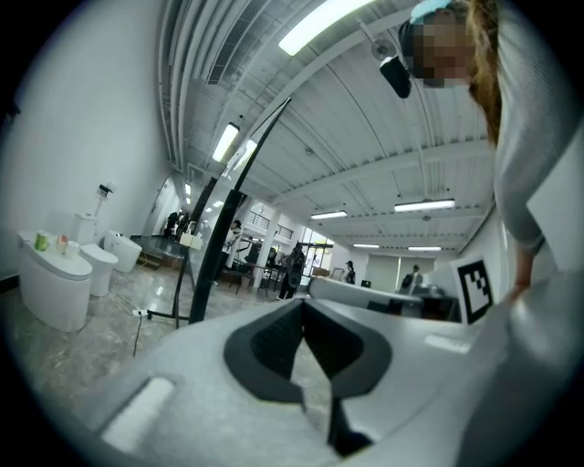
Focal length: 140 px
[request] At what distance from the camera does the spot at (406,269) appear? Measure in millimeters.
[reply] 3882
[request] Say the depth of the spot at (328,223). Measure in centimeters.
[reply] 431.9
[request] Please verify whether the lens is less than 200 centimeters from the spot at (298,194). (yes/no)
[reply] no
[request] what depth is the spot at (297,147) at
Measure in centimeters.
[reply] 205.7
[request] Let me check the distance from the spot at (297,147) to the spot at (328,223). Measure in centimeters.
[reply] 272.8
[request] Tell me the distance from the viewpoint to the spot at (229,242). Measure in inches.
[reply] 119.1
